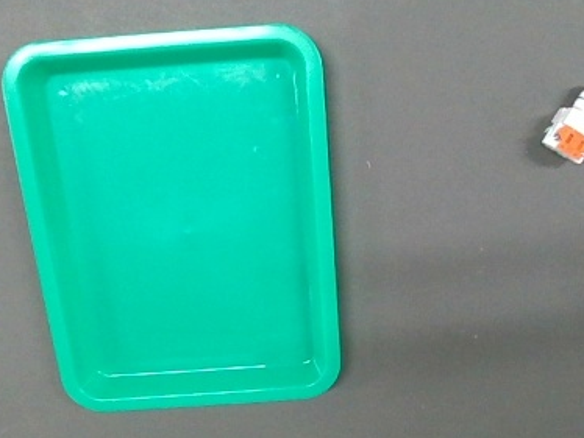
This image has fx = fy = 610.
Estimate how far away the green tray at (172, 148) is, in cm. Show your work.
Actual span ≈ 33.1 cm
Opposite edges: (159, 34), (188, 406)
Apparent span = sqrt((188 - 159)^2 + (406 - 34)^2) = 373 px
Distance = focal length * actual span / apparent span = 610 * 33.1 / 373 = 54.1 cm
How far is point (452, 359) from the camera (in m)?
0.594
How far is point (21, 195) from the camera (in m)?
0.546
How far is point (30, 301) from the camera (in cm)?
57.6
